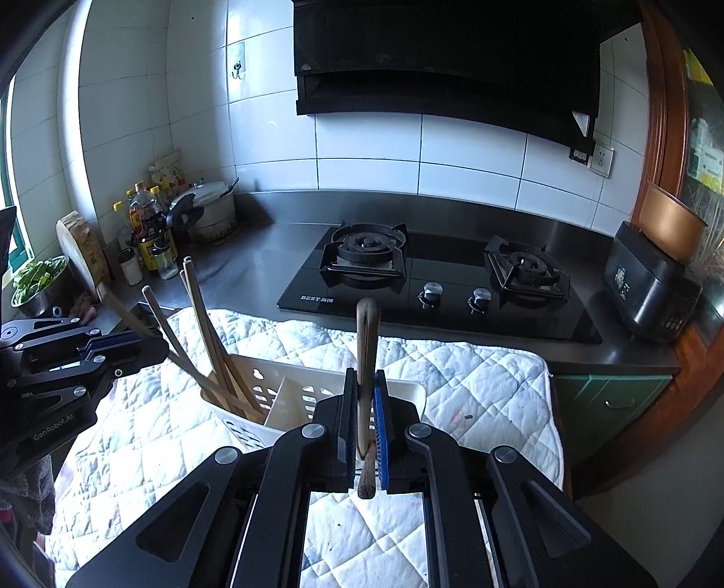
Q1. Work out which of the point at (150, 360) and the point at (332, 311) is closer to the camera.
A1. The point at (150, 360) is closest.

Q2. If I'm looking through this camera, how far away is the point at (391, 409) (centimetres)?
A2. 9.7cm or so.

Q3. Depth-wise, how much farther is the point at (345, 218) than the point at (271, 378) (centimetres)?
A3. 64.4cm more distance.

Q4. Of the point at (146, 270) and the point at (317, 425), which one is farther from the camera?
A4. The point at (146, 270) is further away.

